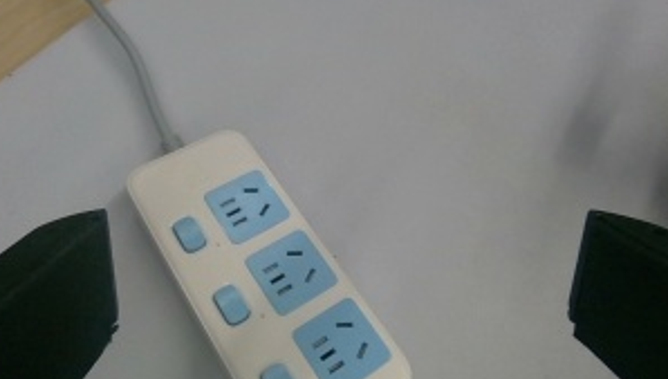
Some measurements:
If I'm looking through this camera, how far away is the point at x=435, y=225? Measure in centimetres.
29.5 centimetres

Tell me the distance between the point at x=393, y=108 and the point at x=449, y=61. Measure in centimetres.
6.9 centimetres

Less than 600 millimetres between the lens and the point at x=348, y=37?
yes

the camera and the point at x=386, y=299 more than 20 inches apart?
no

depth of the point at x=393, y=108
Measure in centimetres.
33.7 centimetres

